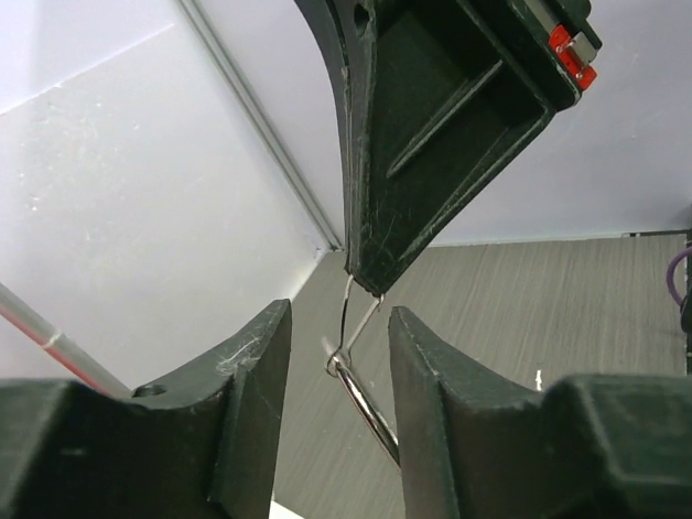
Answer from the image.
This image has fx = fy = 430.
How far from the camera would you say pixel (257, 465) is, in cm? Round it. Somewhere near 9 centimetres.
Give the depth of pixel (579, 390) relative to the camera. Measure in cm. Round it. Estimated at 4 centimetres.
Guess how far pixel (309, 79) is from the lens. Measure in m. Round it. I'd estimate 0.81 metres.
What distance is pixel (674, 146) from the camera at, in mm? Looks like 607 millimetres.
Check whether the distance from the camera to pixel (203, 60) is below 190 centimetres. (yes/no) Yes
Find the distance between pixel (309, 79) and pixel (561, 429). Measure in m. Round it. Looks like 0.85 metres.
